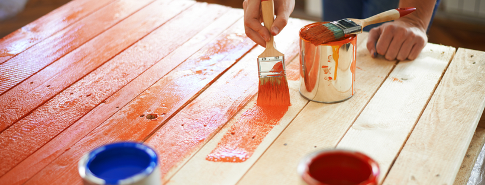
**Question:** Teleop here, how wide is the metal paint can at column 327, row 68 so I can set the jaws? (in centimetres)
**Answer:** 10.0 centimeters

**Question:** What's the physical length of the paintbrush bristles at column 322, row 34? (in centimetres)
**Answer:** 7.4 centimeters

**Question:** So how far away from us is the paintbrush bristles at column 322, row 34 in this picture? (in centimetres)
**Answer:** 110.2 centimeters

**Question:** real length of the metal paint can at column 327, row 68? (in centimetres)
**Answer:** 14.5 centimeters

